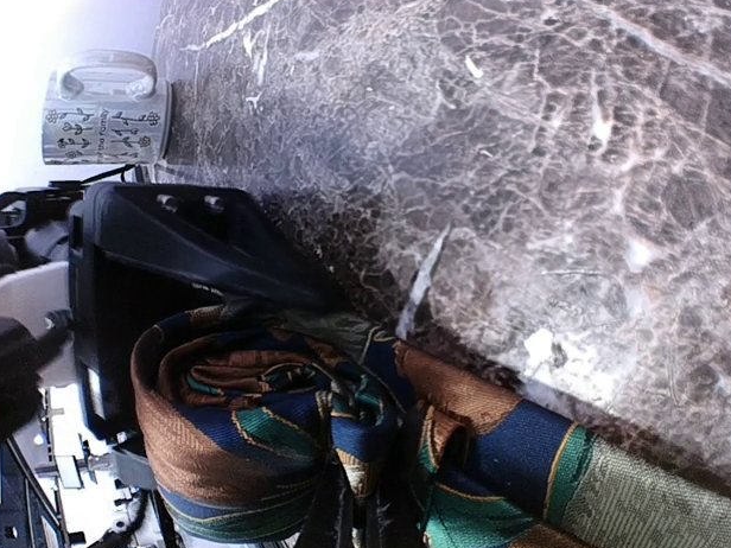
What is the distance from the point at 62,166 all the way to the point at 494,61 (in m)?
0.681

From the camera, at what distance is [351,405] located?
0.271 ft

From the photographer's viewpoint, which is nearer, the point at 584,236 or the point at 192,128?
the point at 584,236

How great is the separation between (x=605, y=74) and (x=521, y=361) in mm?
54

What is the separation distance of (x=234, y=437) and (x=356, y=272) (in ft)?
0.179

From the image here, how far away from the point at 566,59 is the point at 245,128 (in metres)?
0.151

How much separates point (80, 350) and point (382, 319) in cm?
10.9

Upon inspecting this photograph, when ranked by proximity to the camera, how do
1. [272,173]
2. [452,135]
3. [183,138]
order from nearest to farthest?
[452,135] → [272,173] → [183,138]

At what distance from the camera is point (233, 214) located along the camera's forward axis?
0.408ft

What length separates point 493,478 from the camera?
0.069 meters

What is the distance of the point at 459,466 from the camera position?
0.074m

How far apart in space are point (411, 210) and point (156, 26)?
0.622 m

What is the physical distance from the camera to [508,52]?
0.224 ft

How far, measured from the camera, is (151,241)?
10.2 cm

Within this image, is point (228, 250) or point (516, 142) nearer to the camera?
point (516, 142)

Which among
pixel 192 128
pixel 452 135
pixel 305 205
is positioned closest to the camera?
pixel 452 135

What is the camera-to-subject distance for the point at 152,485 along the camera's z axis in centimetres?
12.5

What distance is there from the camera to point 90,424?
0.402ft

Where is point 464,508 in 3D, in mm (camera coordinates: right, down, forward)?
(19, 45, 67)

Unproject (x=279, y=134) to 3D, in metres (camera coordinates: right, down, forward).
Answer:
(-0.032, -0.053, 0.146)

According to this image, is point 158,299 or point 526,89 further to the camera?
point 158,299

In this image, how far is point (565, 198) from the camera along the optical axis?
0.063 m

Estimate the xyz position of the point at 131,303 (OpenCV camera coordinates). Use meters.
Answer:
(-0.077, 0.010, 0.118)
